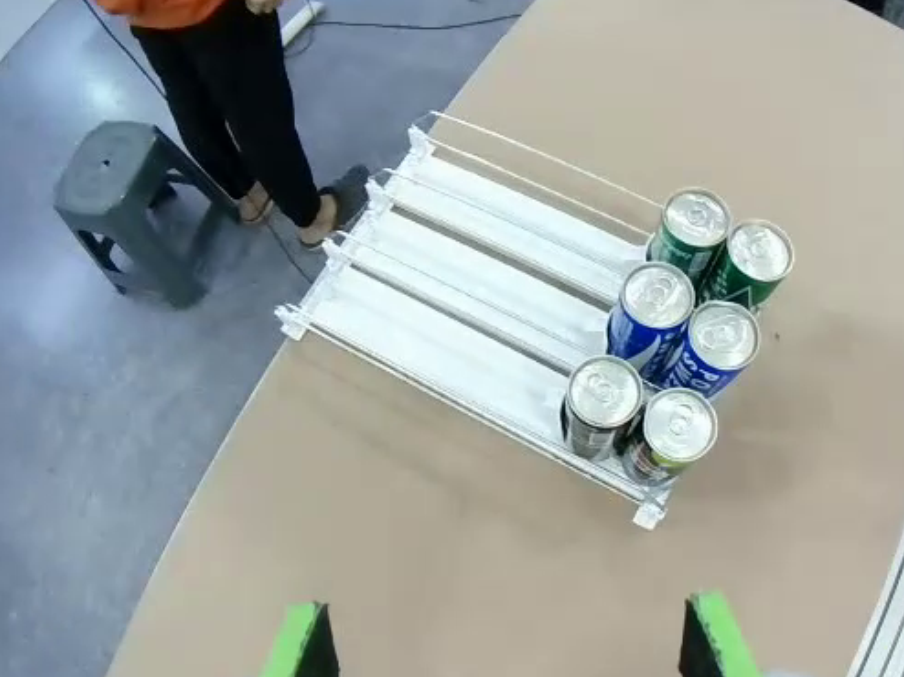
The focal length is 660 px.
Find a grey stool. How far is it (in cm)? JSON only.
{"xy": [123, 171], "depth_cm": 124.5}
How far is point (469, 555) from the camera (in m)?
0.538
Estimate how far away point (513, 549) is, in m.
0.538
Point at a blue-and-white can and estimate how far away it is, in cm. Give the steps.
Location: (650, 313)
Edge pixels: (616, 304), (683, 333)
Apparent span = √((683 - 616)² + (333 - 304)²) = 73 px
Actual span ≈ 5.2 cm
Depth = focal length · actual span / apparent span = 660 · 5.2 / 73 = 47.0 cm
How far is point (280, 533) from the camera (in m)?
0.546
